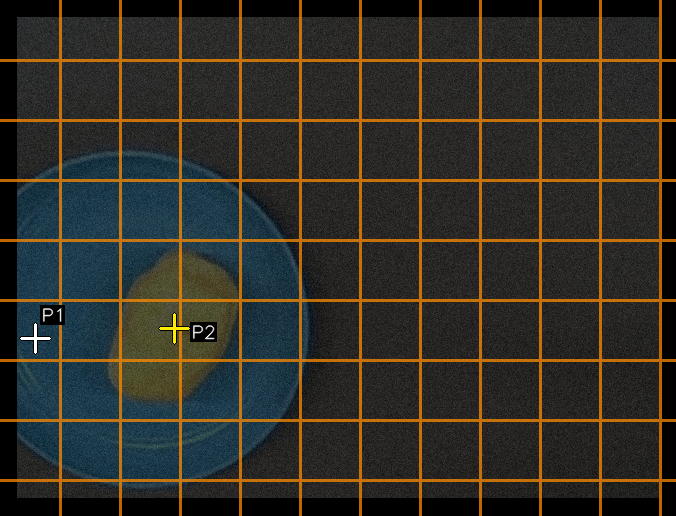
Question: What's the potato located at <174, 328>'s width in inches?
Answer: 2.4 in

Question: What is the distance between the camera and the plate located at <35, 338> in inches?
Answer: The depth is 21.7 in.

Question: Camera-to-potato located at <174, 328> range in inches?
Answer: The depth is 19.8 in.

